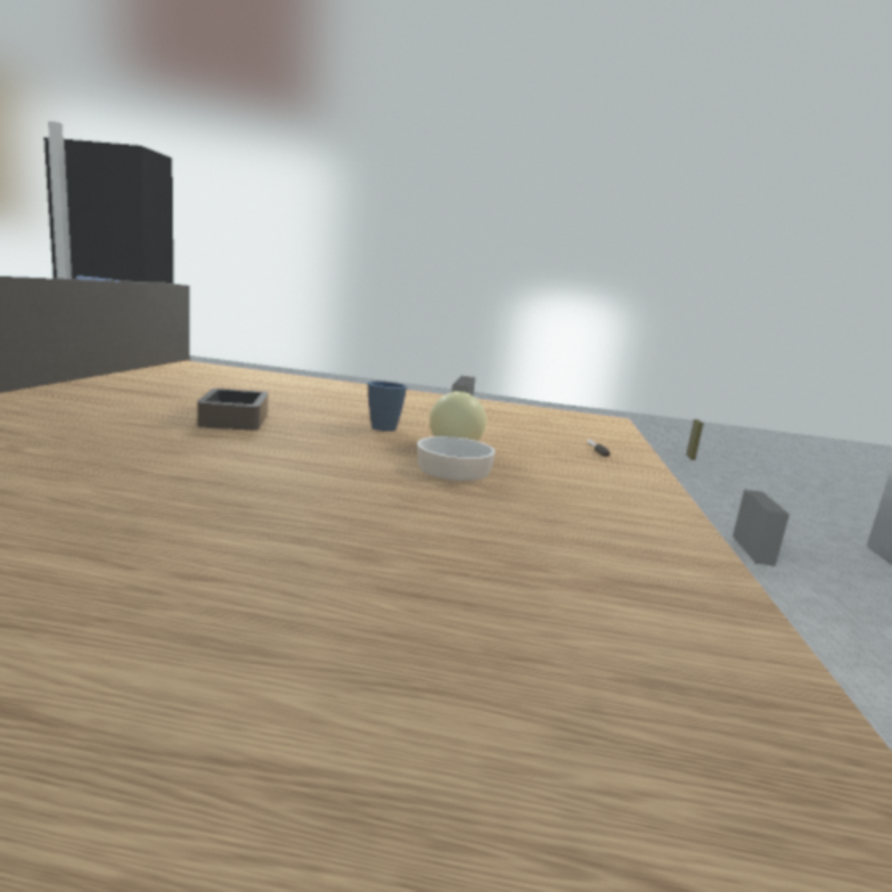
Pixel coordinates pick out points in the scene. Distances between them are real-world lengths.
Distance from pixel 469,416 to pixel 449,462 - 9.7 cm
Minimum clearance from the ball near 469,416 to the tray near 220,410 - 19.4 cm
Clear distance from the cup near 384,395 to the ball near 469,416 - 5.3 cm
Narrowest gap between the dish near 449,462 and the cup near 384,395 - 10.7 cm
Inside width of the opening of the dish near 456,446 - 7.4 cm
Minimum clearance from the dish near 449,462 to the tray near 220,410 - 19.8 cm
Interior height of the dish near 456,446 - 1.9 cm
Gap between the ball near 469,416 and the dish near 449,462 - 0.9 cm
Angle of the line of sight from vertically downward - 75°
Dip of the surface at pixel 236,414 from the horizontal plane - 90°
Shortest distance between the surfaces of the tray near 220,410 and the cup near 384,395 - 12.3 cm
